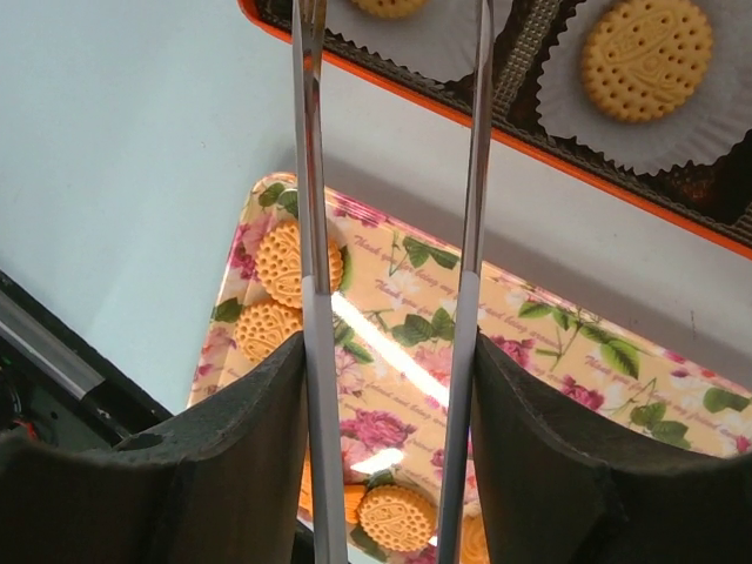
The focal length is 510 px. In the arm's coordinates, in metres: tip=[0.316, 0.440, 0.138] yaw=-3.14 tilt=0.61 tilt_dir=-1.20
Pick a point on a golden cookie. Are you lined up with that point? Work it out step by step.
Golden cookie: pixel (649, 46)
Where the gripper would land if lowered vertically: (446, 247)
Offset right in the image ≈ 0.079 m
Offset up in the image ≈ 0.089 m
Image right, in the arm's axes = (cos(yaw), sin(yaw)) = (cos(-3.14), sin(-3.14)) = (-1.000, -0.002)
Image up, in the arm's axes = (-sin(yaw), cos(yaw)) = (0.002, -1.000)
Move = offset right × image right + offset up × image up = 0.079 × (-1.000, -0.002) + 0.089 × (0.002, -1.000) = (-0.079, -0.089) m
New position = tip + move = (0.316, 0.440) + (-0.079, -0.089) = (0.237, 0.351) m
Length of the move = √((-0.079)² + (-0.089)²) = 0.119 m
Lined up (within 0.02 m)? 0.119 ≥ 0.02, so no
